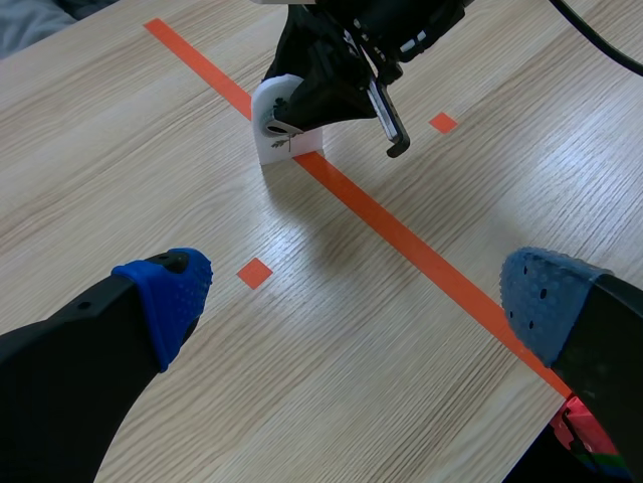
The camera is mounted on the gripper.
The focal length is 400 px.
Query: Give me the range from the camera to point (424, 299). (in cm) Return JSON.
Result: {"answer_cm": 28.5}
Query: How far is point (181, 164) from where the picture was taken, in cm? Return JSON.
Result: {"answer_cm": 34.6}
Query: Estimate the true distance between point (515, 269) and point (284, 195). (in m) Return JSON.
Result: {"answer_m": 0.245}
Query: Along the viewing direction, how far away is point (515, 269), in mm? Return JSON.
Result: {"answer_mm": 103}
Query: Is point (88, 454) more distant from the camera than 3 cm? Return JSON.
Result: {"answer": true}
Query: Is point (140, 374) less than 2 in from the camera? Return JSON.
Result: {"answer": false}
